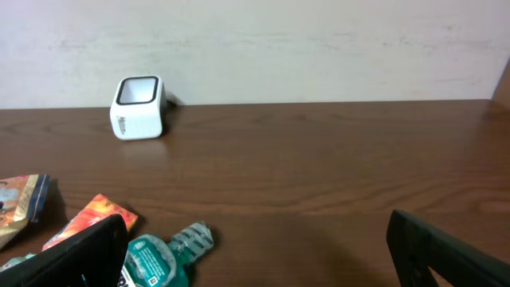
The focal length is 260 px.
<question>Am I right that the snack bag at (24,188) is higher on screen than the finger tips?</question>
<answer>Yep.</answer>
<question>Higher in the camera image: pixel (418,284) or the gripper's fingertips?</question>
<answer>The gripper's fingertips.</answer>
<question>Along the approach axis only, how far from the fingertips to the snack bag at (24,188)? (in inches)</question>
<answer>7.3 inches.</answer>
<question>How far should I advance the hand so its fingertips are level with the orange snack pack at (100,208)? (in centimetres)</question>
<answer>14.6 centimetres.</answer>
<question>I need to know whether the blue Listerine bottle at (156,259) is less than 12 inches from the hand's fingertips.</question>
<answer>Yep.</answer>
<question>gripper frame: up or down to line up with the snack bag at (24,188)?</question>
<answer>Down.</answer>
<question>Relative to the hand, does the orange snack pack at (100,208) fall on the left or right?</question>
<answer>Left.</answer>
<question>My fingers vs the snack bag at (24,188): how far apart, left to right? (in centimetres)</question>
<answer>Left: 27.9 centimetres.</answer>
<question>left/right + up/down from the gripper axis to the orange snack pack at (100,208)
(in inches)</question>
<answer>Left: 6.4 inches, then down: 4.2 inches.</answer>
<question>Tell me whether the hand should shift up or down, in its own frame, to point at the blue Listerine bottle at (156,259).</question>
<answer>Down.</answer>
